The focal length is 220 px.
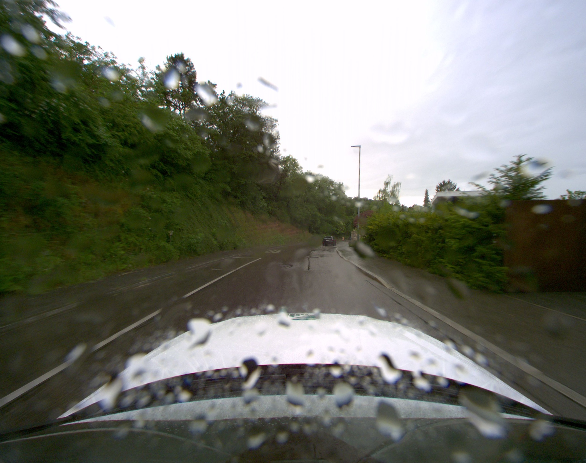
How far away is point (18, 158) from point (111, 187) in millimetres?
2701

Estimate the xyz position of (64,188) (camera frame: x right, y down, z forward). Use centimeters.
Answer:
(-711, -127, 671)

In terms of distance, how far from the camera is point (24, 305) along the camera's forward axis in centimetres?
440

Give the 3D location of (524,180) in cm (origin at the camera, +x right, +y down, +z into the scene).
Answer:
(543, -118, 525)

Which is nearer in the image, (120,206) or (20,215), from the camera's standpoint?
(20,215)

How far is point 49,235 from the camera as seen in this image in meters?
6.27

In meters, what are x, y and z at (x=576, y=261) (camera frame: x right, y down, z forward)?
(5.81, 0.64, 4.56)

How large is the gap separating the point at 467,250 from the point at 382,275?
7.71 feet

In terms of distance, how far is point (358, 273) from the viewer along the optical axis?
26.5ft

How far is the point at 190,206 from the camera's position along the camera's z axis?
579 inches

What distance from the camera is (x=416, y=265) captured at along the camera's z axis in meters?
8.51

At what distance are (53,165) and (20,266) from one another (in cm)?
388

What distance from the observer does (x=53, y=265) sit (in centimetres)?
553

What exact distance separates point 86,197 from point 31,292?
13.1 ft

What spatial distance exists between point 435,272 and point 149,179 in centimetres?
1389

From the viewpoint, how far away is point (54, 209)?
6.11 meters

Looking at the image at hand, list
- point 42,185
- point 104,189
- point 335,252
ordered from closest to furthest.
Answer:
1. point 42,185
2. point 104,189
3. point 335,252

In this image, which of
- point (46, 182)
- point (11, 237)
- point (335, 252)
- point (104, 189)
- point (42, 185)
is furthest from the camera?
point (335, 252)

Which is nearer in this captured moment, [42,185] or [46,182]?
[42,185]

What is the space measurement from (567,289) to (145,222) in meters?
13.1

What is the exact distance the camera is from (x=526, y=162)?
482 cm

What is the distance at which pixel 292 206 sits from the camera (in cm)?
4795

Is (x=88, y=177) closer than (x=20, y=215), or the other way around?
(x=20, y=215)
